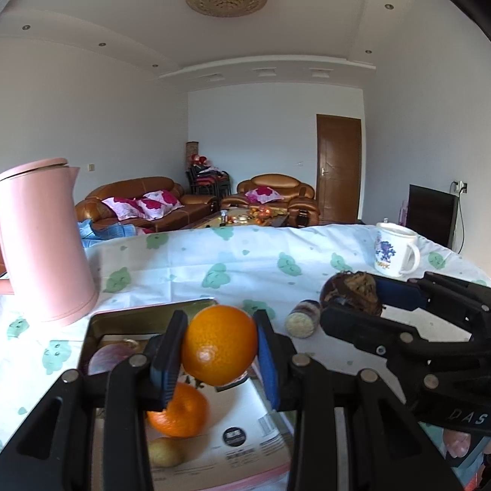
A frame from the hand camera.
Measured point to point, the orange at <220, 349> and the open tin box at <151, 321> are 19 centimeters apart.
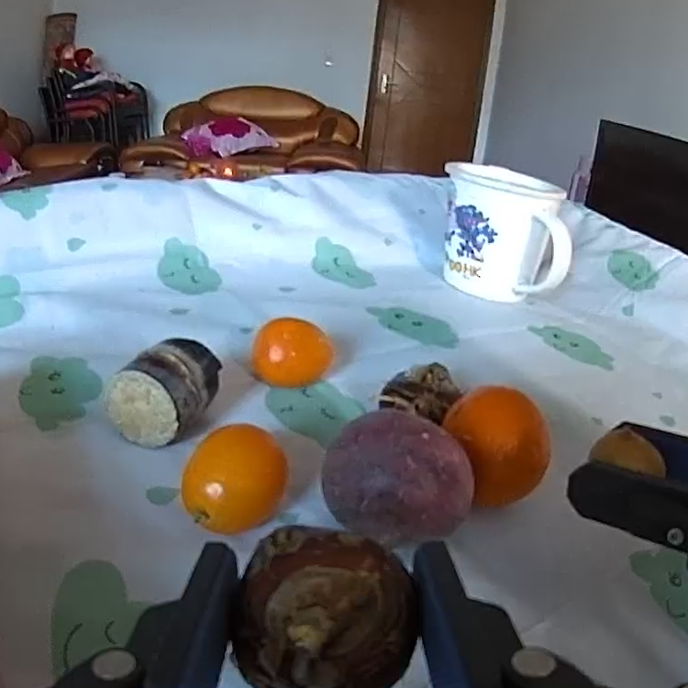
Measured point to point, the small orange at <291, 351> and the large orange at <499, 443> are 11 centimeters apart.
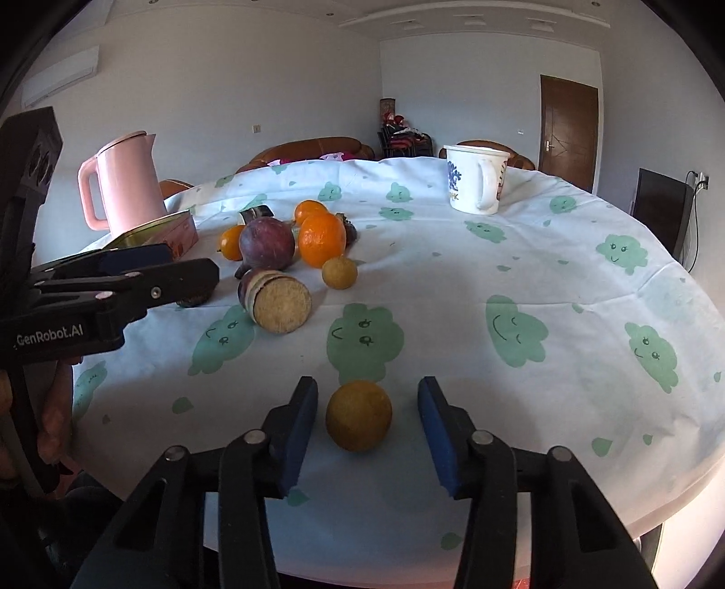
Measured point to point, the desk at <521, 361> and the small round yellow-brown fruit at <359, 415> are 10 centimeters apart.
